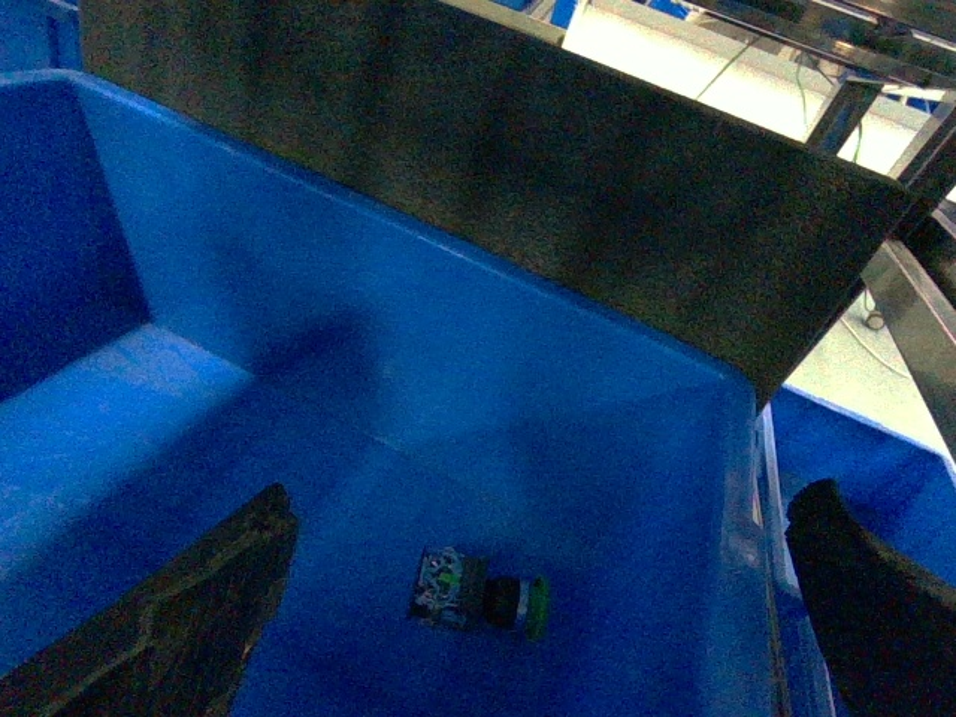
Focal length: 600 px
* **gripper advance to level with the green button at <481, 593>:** 6in
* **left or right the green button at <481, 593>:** left
